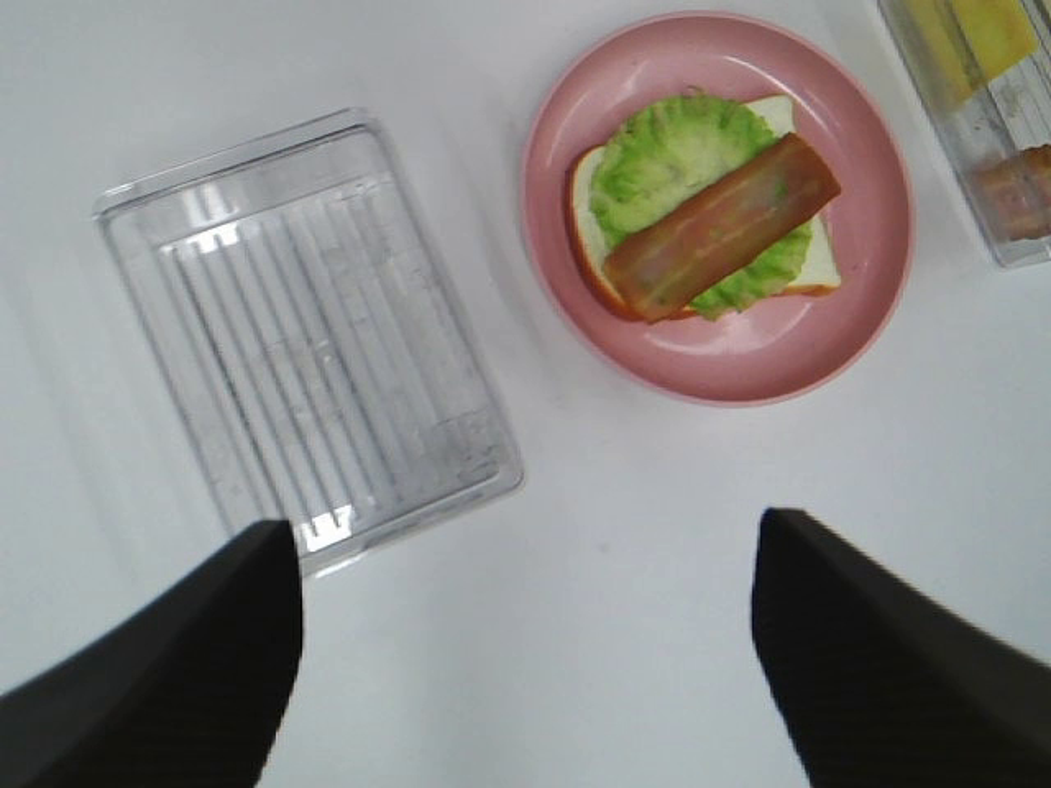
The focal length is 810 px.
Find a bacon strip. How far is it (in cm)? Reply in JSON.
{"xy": [665, 263], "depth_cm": 40.4}
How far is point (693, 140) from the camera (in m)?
0.419
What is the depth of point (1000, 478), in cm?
45.0
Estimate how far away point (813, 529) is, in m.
0.109
